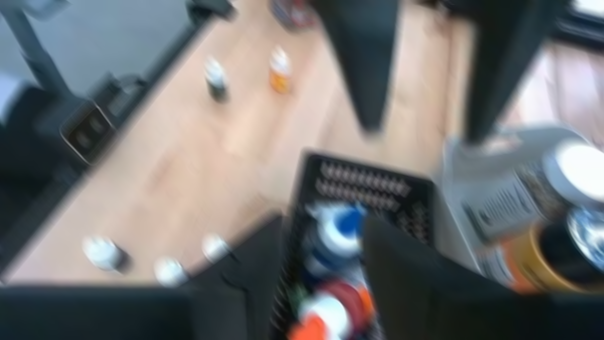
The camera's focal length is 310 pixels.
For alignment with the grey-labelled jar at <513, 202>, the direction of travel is right.
